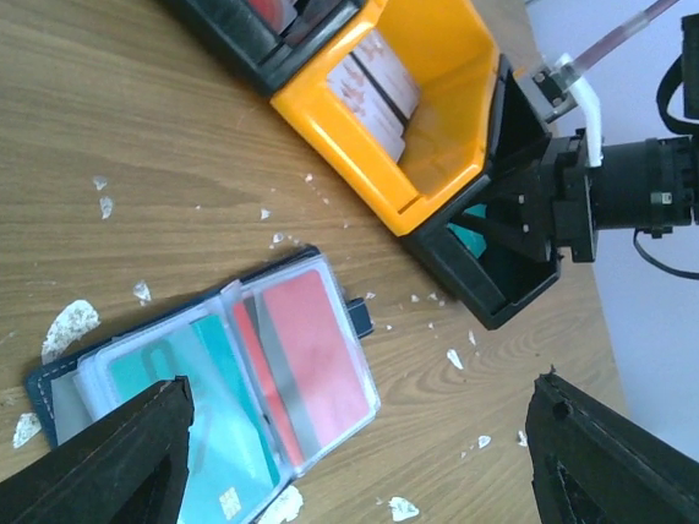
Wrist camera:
Query: From the camera's view, which of the two is not the rightmost: the teal sleeved card seen at (174,365) or the red sleeved card seen at (313,347)?
Result: the teal sleeved card
Query: If you cut the photo vertically between the red sleeved card seen at (313,347) and the teal sleeved card seen at (174,365), would the teal sleeved card seen at (174,365) be on the left-hand piece?
Result: yes
